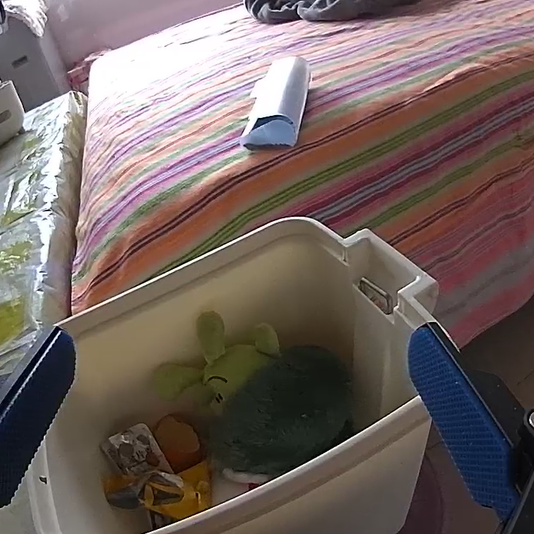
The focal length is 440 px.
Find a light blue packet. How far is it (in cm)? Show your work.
Location: (276, 102)
Endpoints: (254, 98), (304, 110)
Span in the image = √((304 − 254)² + (110 − 98)²) = 51 px
True span ≈ 4.9 cm
Distance = focal length × true span ÷ span in the image = 440 × 4.9 ÷ 51 = 42.3 cm
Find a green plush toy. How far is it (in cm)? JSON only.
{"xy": [224, 374], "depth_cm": 27.7}
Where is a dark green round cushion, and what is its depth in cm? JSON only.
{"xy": [286, 416], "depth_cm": 24.1}
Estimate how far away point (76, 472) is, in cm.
21.0
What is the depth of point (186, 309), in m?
0.287
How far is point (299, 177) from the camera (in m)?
0.370
